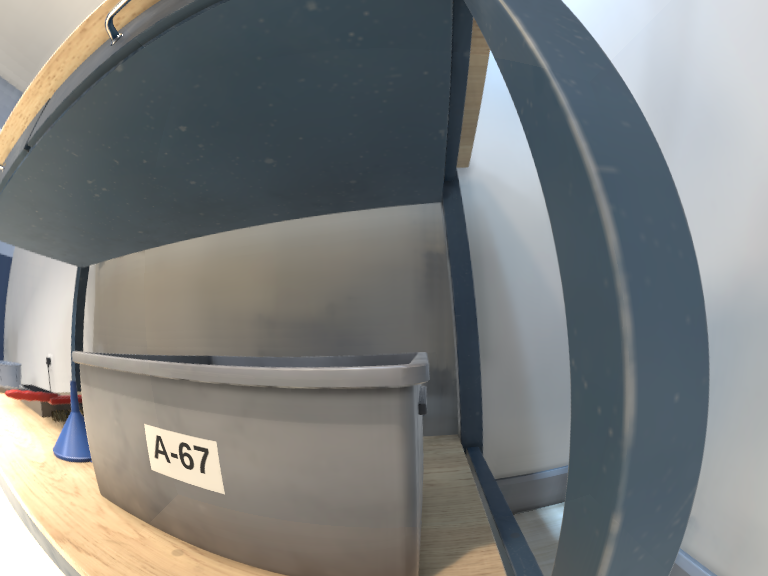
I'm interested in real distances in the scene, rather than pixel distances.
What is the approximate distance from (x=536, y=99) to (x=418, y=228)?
2.015 ft

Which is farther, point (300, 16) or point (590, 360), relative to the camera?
point (300, 16)

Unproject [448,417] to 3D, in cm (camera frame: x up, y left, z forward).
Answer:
(-28.7, -14.3, 62.6)

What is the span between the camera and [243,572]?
151mm

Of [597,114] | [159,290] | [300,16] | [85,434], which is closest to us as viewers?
[597,114]

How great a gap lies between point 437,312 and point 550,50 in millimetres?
607

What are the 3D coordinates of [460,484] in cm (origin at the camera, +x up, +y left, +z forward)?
(-25.5, -9.9, 33.0)

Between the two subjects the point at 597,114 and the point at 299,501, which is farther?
the point at 299,501

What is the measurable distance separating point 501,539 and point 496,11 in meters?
0.417

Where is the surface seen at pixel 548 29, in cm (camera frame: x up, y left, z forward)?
(12.2, -7.7, 9.2)

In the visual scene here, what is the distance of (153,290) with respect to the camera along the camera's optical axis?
2.627 ft

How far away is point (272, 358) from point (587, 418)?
471 millimetres

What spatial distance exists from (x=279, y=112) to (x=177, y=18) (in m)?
0.182

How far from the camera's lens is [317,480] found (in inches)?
6.66

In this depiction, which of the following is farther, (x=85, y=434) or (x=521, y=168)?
(x=521, y=168)

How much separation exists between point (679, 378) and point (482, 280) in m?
0.626

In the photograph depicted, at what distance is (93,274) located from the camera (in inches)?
34.59

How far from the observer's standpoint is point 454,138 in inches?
18.52

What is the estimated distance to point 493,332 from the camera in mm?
647

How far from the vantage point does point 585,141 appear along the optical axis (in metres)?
0.080

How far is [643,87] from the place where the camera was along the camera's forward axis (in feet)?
0.817

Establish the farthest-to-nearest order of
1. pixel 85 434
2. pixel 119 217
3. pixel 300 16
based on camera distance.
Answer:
pixel 119 217 → pixel 85 434 → pixel 300 16

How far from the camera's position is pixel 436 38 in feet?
0.761
